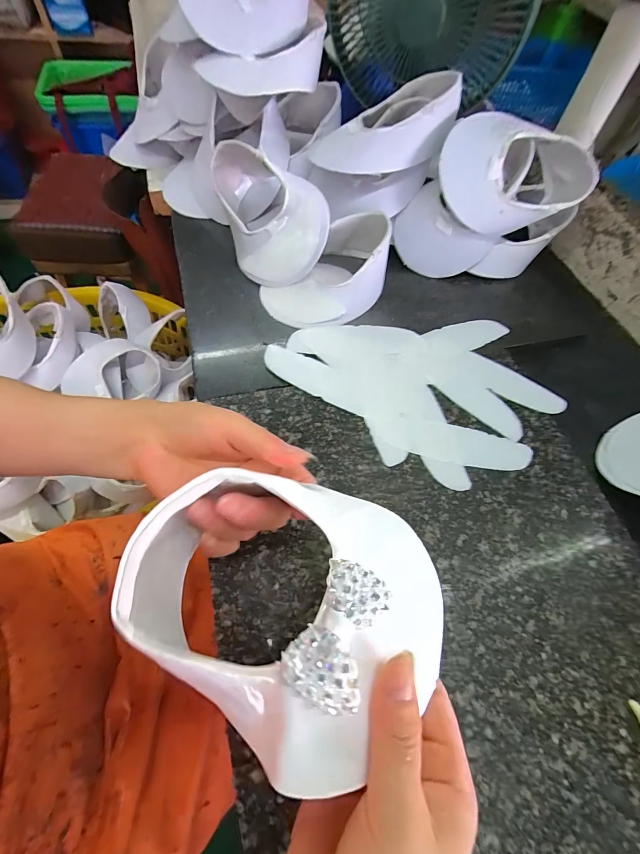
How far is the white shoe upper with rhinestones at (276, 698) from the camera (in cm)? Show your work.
Edges: (190, 481), (425, 712)
Actual size ≈ 16.9 cm
Apparent size = √((425 - 190)² + (712 - 481)²) = 330 px
Focal length ≈ 360 px
Distance = focal length × actual size / apparent size = 360 × 16.9 / 330 = 18.4 cm
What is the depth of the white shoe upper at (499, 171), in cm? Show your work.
Edges: (438, 174), (599, 174)
Actual size ≈ 17.9 cm
Apparent size = 599 - 438 = 161 px
Distance = focal length × actual size / apparent size = 360 × 17.9 / 161 = 40.0 cm
